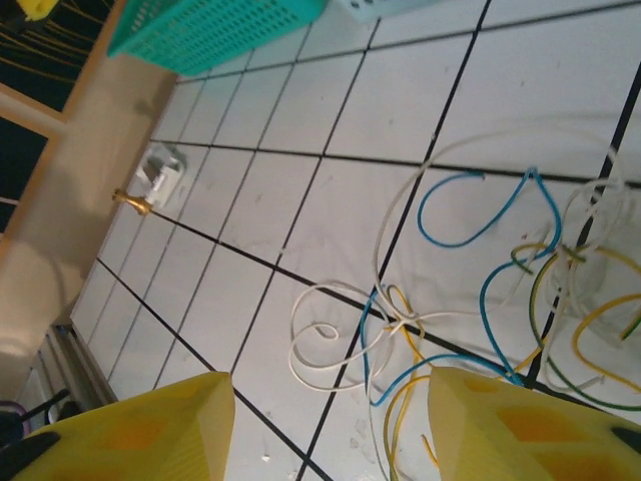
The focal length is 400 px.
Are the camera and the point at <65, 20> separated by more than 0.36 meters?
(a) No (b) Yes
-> (b)
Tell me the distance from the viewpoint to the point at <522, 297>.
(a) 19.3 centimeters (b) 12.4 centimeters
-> (a)
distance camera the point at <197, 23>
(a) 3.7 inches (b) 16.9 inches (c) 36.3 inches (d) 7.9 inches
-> (b)
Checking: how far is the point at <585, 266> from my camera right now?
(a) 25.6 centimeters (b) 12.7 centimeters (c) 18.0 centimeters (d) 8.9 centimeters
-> (c)
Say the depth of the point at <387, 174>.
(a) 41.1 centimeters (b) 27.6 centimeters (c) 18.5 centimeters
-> (b)
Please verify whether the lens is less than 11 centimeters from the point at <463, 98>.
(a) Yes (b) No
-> (b)
